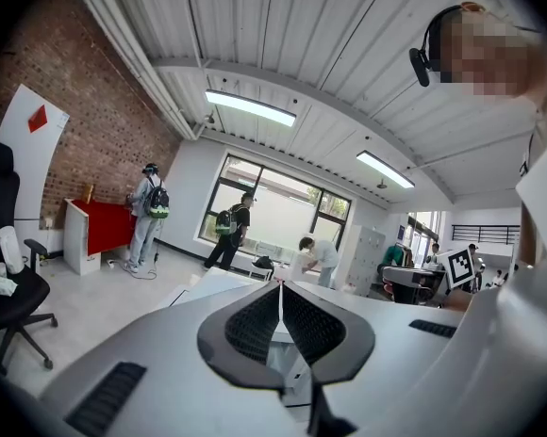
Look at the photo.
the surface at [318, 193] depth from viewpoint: 3.68 meters.
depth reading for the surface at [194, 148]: 3.00 meters.
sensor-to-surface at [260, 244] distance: 3.08 meters.
